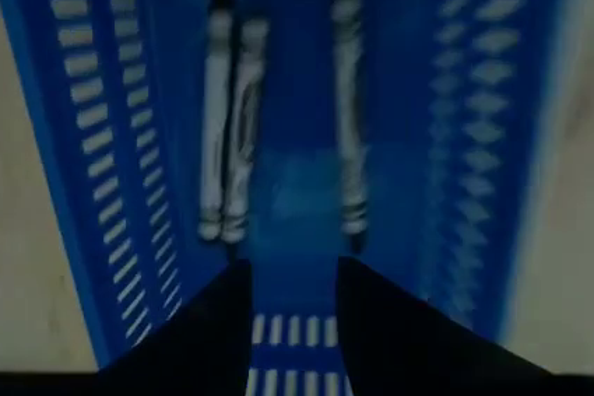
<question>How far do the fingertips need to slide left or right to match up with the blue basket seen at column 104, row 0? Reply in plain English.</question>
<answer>The horizontal offset in the image from the tool tip to the blue basket seen at column 104, row 0 is 5.1 cm left.</answer>
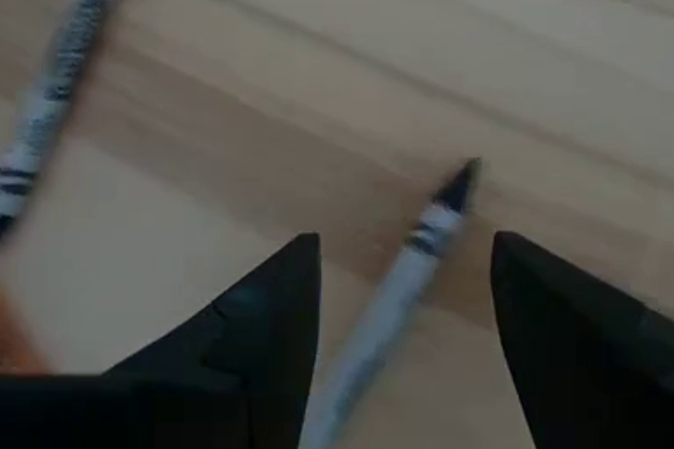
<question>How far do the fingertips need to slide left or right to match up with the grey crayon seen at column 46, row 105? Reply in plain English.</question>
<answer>The horizontal offset in the image from the tool tip to the grey crayon seen at column 46, row 105 is 9.1 cm left.</answer>
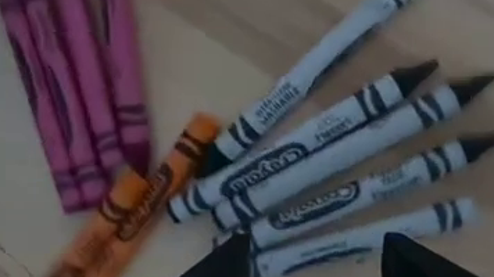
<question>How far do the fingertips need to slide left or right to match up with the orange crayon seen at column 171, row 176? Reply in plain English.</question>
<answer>The horizontal offset in the image from the tool tip to the orange crayon seen at column 171, row 176 is 4.3 cm left.</answer>
